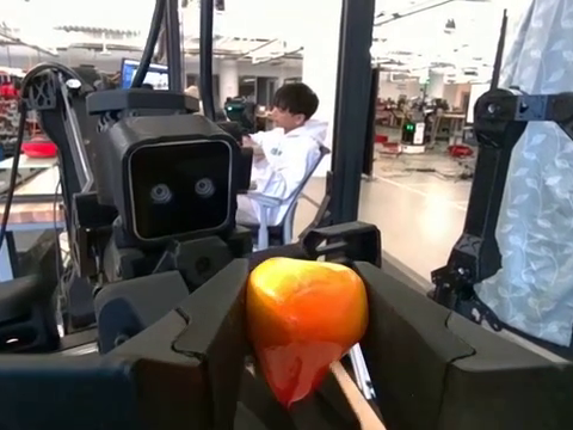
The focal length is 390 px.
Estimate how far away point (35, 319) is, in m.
0.139
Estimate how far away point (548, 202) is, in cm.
206.9
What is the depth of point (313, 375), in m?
0.091
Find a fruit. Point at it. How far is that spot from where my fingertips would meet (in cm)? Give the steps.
Where the fingertips would meet: pixel (303, 286), depth ≈ 11.0 cm
Fruit: pixel (302, 323), depth ≈ 8.4 cm
Forward = object depth - fingertip depth = 8.4 - 11.0 = -2.6 cm
Right of the fingertips ≈ -0.2 cm
Down from the fingertips ≈ 0.4 cm
Distance = sqrt(forward^2 + right^2 + down^2) = sqrt((-2.6)^2 + (-0.2)^2 + 0.4^2) = 2.6 cm
